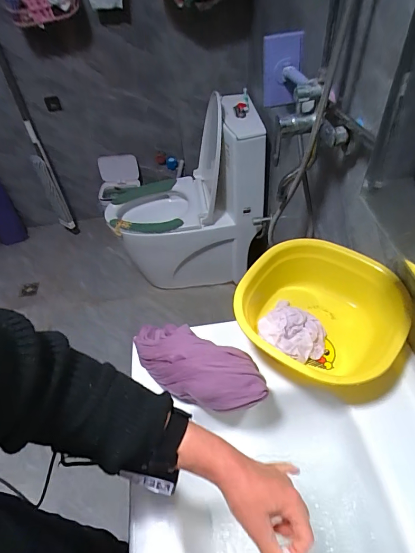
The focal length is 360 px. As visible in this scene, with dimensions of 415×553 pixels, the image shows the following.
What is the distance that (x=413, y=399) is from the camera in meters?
0.547

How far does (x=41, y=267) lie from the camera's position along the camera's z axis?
1.836m

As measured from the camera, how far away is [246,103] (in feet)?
4.144

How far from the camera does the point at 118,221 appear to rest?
144.4 centimetres

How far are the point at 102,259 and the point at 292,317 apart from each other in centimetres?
144.2

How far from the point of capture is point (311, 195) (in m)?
0.895

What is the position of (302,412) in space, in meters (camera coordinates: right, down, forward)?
(0.159, 0.227, 0.596)

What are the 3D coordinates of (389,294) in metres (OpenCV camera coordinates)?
(0.295, 0.029, 0.580)

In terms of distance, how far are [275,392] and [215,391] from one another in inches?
5.64

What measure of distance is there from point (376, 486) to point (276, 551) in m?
0.242

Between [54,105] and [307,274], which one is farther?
[54,105]

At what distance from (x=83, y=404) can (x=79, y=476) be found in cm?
107.0

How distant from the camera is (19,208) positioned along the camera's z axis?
1862mm

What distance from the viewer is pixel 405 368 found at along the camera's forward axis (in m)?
0.569

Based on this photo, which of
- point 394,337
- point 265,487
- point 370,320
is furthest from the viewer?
point 370,320

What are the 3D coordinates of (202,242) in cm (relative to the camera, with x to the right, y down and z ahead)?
(-2.1, -14.1, 150.5)

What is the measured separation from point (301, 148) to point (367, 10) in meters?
0.272

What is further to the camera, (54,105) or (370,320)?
(54,105)

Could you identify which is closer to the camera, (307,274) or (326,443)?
(326,443)

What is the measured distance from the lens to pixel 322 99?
67.9cm

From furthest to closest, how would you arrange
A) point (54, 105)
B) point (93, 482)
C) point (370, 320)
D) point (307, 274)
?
1. point (54, 105)
2. point (93, 482)
3. point (307, 274)
4. point (370, 320)

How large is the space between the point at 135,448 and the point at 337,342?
42.4cm

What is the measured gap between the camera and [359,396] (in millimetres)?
582
